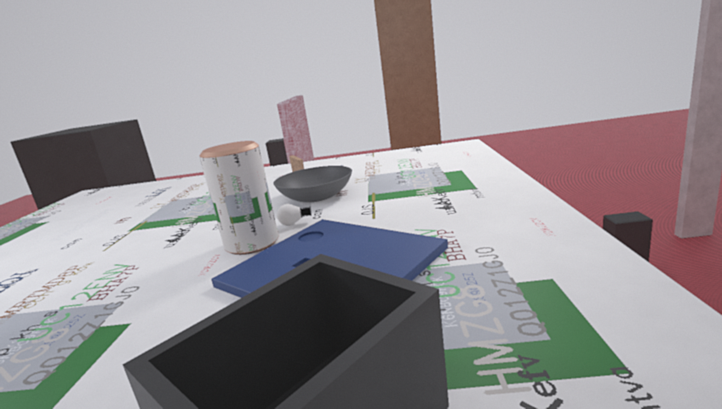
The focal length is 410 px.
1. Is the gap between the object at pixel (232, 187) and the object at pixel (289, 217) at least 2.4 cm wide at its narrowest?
No
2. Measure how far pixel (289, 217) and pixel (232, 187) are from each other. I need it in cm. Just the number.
10.3
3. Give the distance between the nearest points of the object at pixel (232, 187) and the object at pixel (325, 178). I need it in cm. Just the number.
8.1
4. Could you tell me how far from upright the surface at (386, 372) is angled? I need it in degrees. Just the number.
0
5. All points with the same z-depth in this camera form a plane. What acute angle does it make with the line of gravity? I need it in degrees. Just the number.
19
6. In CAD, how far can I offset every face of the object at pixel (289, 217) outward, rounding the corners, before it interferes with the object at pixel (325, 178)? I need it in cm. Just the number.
4.4
